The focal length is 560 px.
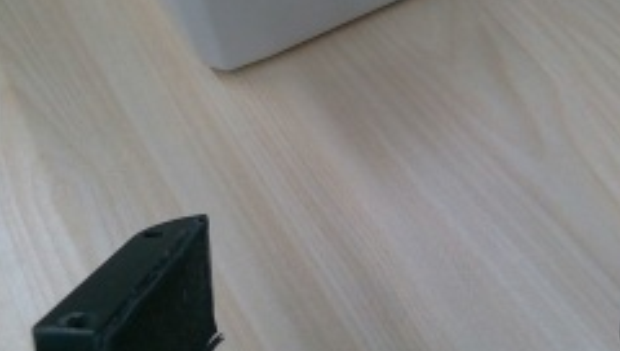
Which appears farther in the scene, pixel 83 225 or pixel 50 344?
pixel 83 225

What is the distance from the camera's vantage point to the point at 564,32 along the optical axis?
24.4 centimetres

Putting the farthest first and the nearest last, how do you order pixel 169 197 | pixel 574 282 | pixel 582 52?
pixel 582 52 > pixel 169 197 > pixel 574 282

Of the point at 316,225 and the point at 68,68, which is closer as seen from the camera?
the point at 316,225

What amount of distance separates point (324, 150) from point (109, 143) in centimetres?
8.4

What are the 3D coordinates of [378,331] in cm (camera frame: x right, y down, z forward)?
(2.4, 5.5, 19.3)

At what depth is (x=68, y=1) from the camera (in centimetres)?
26.0

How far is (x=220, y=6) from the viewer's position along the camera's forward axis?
0.202m

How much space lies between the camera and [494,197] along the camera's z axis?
212mm

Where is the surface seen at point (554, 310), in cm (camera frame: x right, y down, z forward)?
(8.8, 4.9, 19.3)

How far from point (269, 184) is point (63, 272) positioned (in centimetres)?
8.0

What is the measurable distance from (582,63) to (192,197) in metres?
0.174

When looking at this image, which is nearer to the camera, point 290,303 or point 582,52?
point 290,303

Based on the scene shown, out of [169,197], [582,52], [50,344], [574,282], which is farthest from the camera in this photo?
[582,52]

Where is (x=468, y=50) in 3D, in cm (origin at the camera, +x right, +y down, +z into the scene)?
(7.0, -5.4, 24.2)

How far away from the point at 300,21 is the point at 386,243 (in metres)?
0.095

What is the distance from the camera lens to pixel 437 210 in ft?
0.693

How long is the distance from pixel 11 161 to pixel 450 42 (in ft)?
0.606

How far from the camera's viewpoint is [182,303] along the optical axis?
0.086 m

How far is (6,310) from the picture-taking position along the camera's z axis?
7.96 inches

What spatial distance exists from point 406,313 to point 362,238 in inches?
1.26

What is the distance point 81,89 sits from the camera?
0.240 metres

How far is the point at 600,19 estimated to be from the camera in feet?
0.811
